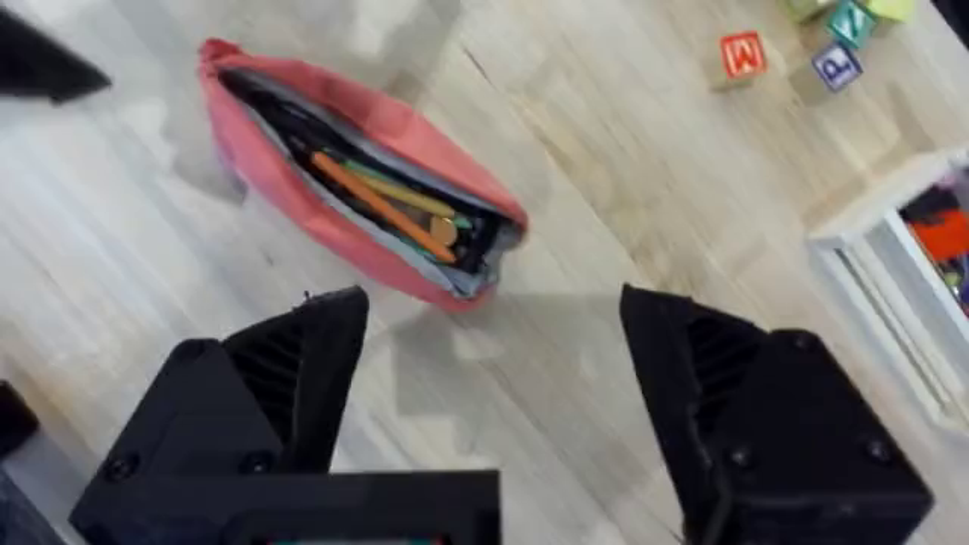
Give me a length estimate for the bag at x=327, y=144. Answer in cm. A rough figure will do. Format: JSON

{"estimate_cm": 22}

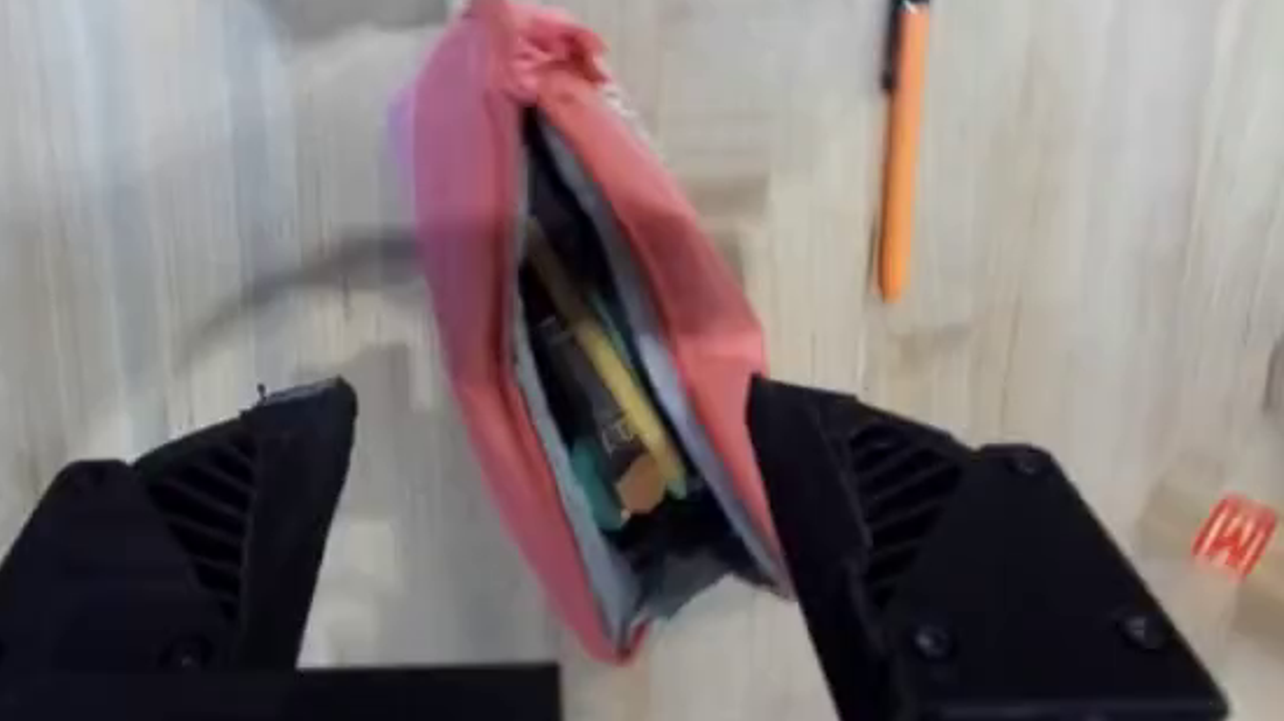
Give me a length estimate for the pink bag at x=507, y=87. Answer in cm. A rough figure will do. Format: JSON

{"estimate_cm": 22}

